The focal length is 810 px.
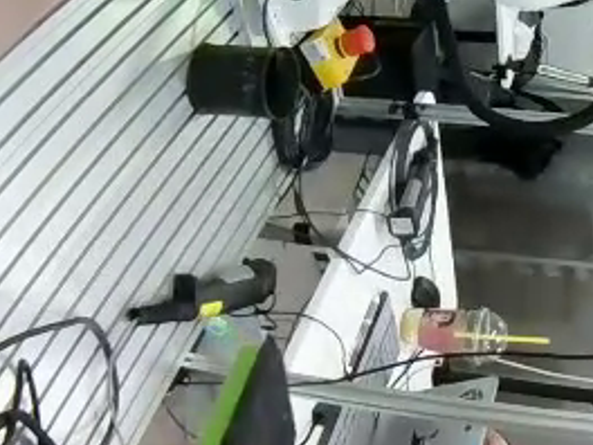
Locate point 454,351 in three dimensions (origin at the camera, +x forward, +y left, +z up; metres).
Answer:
(1.320, -0.256, -0.216)

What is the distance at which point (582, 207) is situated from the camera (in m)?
3.569

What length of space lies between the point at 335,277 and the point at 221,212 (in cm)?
17.6

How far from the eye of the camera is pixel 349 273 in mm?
1093

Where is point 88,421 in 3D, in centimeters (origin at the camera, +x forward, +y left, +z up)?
(77.9, 21.0, -19.7)

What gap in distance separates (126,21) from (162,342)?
0.347 meters

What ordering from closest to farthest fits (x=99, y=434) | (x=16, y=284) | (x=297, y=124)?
(x=16, y=284), (x=99, y=434), (x=297, y=124)

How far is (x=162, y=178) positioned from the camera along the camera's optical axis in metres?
0.872

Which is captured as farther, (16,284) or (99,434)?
(99,434)

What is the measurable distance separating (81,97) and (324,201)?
521 millimetres

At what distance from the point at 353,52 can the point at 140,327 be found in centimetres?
46.8

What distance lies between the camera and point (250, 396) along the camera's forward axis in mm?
129

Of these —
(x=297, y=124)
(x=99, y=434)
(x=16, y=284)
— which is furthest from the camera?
(x=297, y=124)

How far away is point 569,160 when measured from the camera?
3.797m

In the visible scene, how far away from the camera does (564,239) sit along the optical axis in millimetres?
3457

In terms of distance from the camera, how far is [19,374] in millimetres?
649

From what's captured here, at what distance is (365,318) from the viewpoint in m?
1.145

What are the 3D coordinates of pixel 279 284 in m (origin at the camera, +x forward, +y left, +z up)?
(1.082, 0.024, -0.082)

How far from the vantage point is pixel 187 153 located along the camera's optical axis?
91.0 cm

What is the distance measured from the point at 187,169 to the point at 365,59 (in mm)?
361

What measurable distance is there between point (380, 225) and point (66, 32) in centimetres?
62.5
